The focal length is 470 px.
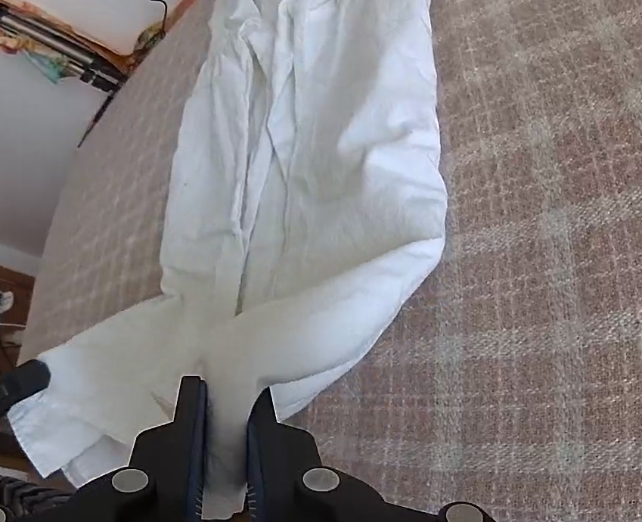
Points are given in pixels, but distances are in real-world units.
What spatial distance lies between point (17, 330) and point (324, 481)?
4.390ft

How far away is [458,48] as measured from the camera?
0.687 ft

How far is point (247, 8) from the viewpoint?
360 mm

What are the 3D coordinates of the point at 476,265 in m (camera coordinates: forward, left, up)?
(0.173, -0.060, -0.002)

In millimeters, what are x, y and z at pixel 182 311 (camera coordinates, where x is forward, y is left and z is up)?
(269, 82, -30)

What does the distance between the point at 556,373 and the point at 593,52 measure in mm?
126

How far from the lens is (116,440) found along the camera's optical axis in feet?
0.685

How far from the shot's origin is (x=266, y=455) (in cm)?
8.7

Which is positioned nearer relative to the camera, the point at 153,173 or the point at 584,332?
the point at 584,332

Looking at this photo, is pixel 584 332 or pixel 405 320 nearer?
pixel 584 332

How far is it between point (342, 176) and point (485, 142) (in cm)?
7.2

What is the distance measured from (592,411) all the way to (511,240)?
0.069 meters

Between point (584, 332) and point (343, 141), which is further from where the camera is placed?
point (343, 141)

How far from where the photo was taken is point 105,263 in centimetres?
47.3

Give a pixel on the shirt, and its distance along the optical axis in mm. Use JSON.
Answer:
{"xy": [324, 144], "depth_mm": 244}

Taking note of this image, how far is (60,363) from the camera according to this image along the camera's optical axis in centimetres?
23.1

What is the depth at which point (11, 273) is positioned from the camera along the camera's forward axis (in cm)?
177.0

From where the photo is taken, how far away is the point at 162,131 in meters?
0.472
